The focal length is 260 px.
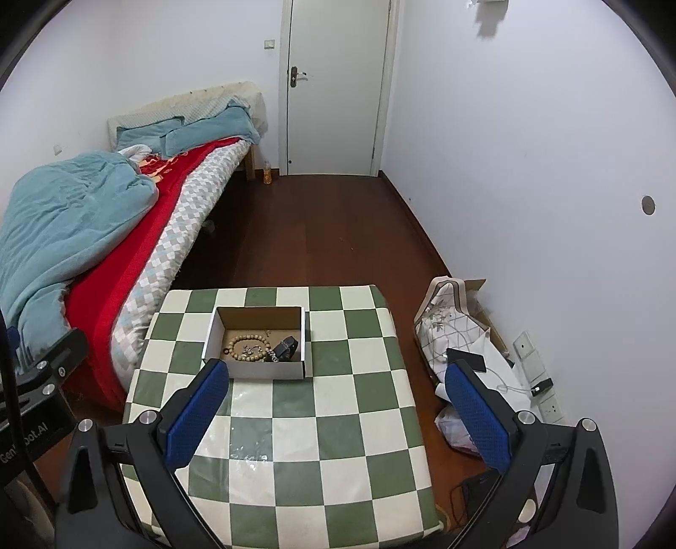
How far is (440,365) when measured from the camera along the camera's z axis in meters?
0.811

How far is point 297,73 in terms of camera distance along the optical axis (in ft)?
5.254

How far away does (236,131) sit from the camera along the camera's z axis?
159.5 centimetres

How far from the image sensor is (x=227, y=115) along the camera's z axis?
1609 mm

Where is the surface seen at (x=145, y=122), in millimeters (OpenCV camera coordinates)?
(-1742, -1504, 1522)

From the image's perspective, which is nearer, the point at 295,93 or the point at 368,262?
the point at 368,262

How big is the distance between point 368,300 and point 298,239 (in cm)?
103.5

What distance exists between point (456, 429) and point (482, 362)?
251mm

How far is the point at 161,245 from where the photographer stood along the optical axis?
0.705 meters

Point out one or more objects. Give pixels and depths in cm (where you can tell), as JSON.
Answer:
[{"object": "closed white door", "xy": [338, 89], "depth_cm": 174.5}, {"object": "phone", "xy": [467, 359]}]

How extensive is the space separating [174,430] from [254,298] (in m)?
0.562

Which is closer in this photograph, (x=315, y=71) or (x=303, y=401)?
(x=303, y=401)

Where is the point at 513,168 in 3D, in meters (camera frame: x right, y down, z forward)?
(0.668, -0.448, 0.742)

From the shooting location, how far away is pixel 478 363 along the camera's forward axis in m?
0.778

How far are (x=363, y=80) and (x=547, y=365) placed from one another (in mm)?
2340

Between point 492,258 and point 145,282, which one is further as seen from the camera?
point 492,258

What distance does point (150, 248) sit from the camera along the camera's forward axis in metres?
0.670

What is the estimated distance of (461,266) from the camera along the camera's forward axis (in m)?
1.194
